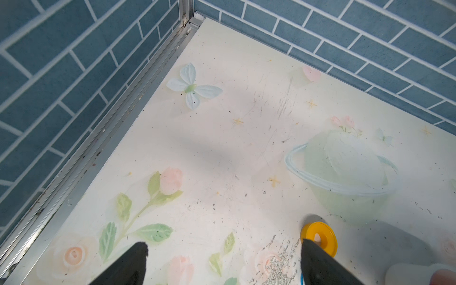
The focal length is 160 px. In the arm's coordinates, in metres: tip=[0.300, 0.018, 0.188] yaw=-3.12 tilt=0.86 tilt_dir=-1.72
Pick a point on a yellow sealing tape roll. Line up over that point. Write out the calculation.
Yellow sealing tape roll: pixel (319, 228)
Where the gripper would land: (202, 228)
Error right in the picture ≈ 0.201 m
Error up in the picture ≈ -0.002 m
Picture right, in the arm's axes = (cos(yaw), sin(yaw)) = (cos(-3.12), sin(-3.12)) = (-1.000, -0.022)
Picture up, in the arm's axes = (-sin(yaw), cos(yaw)) = (0.022, -1.000)
Move = error right × picture right + error up × picture up = 0.201 × (-1.000, -0.022) + (-0.002) × (0.022, -1.000) = (-0.201, -0.002) m
New position = tip + move = (0.300, 0.018) + (-0.201, -0.002) = (0.099, 0.016) m
Distance to move = √((-0.201)² + (-0.002)²) = 0.201 m
Lined up to begin with (within 0.02 m)? 0.201 ≥ 0.02, so no
